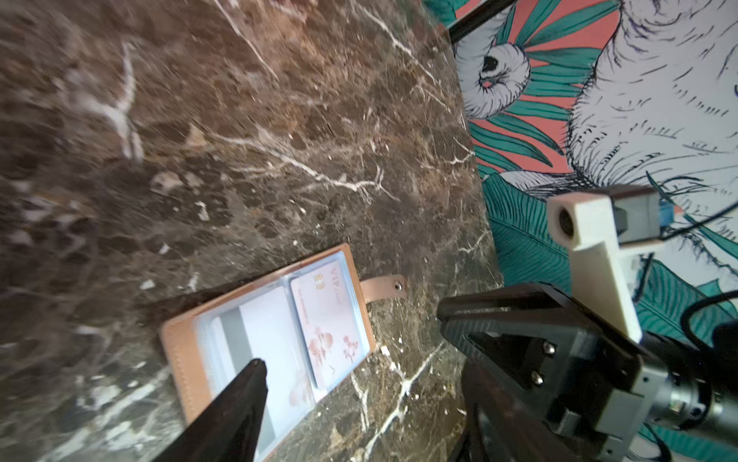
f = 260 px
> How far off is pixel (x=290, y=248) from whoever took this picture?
Pixel (x=290, y=248) has a depth from the camera of 219mm.
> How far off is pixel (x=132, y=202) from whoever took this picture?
Pixel (x=132, y=202) has a depth from the camera of 150mm.
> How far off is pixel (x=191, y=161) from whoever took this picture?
Pixel (x=191, y=161) has a depth from the camera of 176mm.
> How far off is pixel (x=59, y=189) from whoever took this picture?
Pixel (x=59, y=189) has a depth from the camera of 130mm.
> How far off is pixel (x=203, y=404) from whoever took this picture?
Pixel (x=203, y=404) has a depth from the camera of 151mm.
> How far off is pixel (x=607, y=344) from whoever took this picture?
Pixel (x=607, y=344) has a depth from the camera of 154mm.
